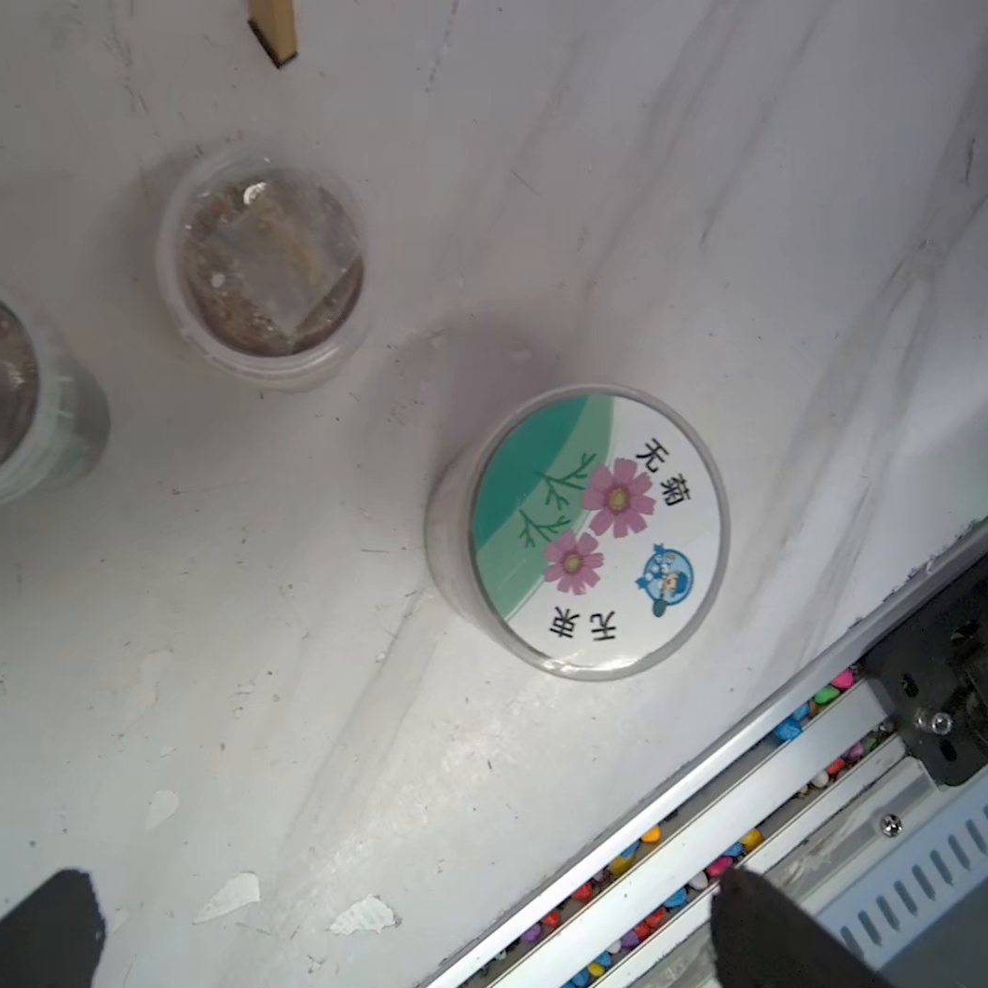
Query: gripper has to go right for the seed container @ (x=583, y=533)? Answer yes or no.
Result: Yes
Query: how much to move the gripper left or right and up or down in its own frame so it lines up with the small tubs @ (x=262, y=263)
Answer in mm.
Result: 48 mm left, 74 mm up
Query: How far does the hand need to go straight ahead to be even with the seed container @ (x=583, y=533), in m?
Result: Roughly 0.106 m
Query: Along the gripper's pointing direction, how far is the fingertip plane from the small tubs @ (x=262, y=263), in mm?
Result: Roughly 156 mm
